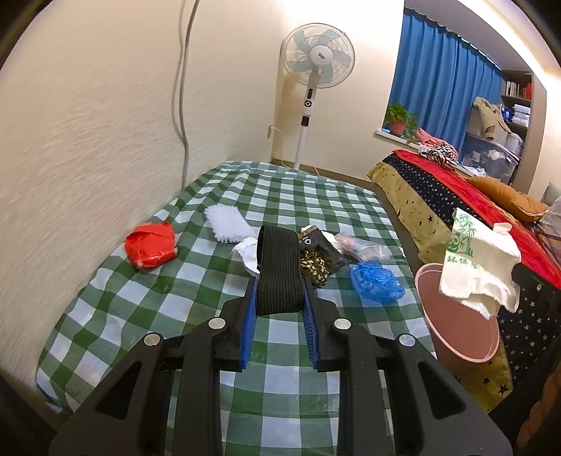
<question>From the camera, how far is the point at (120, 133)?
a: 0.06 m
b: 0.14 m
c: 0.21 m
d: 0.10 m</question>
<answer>c: 0.21 m</answer>
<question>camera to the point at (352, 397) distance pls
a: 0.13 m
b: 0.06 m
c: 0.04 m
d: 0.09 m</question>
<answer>c: 0.04 m</answer>
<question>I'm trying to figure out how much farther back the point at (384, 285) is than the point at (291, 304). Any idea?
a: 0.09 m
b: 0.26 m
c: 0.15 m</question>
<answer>c: 0.15 m</answer>
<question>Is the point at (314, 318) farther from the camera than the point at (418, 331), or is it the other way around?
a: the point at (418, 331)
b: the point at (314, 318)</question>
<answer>a: the point at (418, 331)</answer>
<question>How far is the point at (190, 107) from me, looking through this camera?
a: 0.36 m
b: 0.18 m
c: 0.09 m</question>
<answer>a: 0.36 m</answer>
